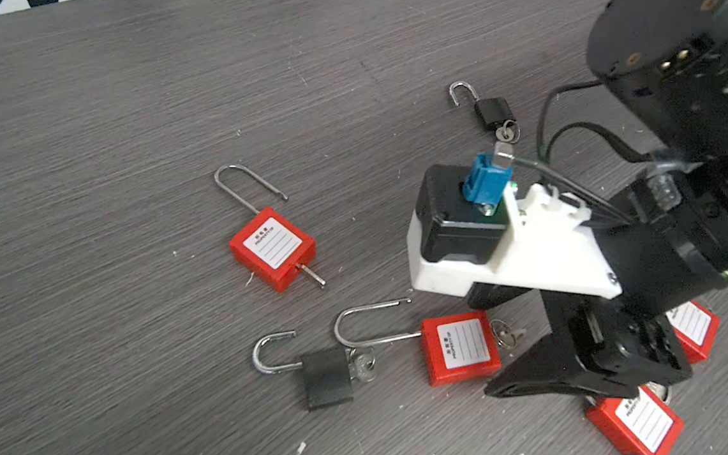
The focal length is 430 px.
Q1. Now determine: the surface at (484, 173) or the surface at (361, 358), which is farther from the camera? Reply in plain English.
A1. In this photo, of the surface at (484, 173) and the surface at (361, 358), the more distant one is the surface at (361, 358).

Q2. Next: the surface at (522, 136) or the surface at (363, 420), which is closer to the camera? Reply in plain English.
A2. In this photo, of the surface at (522, 136) and the surface at (363, 420), the one closer to the camera is the surface at (363, 420).

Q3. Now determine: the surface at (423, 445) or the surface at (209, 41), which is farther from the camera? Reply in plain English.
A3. Between the surface at (423, 445) and the surface at (209, 41), the greater distance from the camera belongs to the surface at (209, 41).

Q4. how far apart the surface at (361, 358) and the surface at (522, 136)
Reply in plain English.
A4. In the real scene, the surface at (361, 358) and the surface at (522, 136) are separated by 25.6 cm, point to point.

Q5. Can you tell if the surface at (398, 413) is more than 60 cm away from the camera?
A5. no

